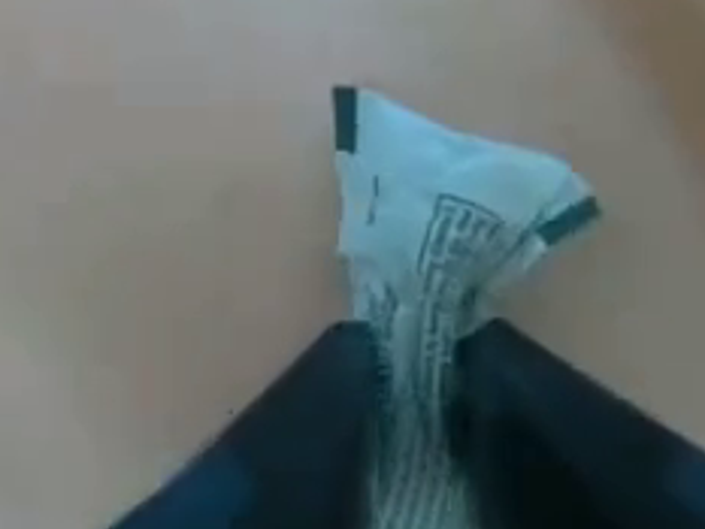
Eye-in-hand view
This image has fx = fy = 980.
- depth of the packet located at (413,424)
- Approximately 0.103 m.
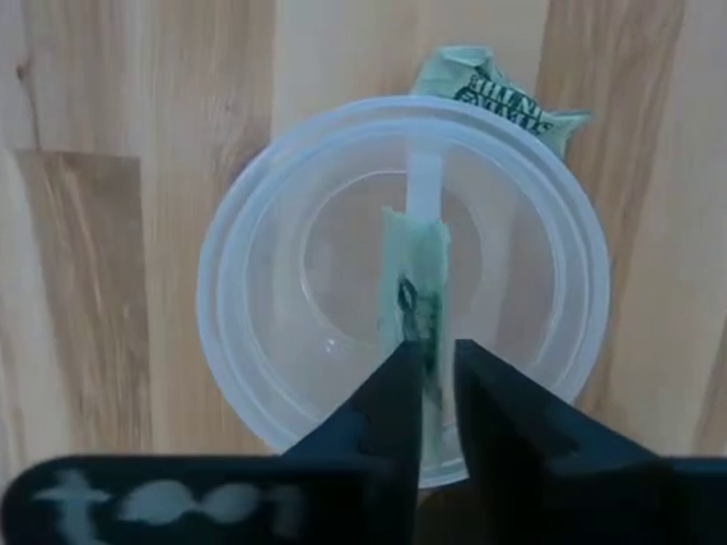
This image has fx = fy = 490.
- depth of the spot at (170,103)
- Approximately 0.167 m.
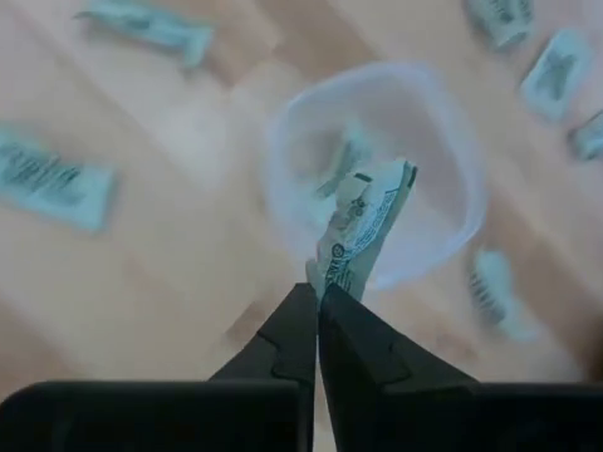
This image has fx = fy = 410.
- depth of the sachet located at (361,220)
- Approximately 0.106 m.
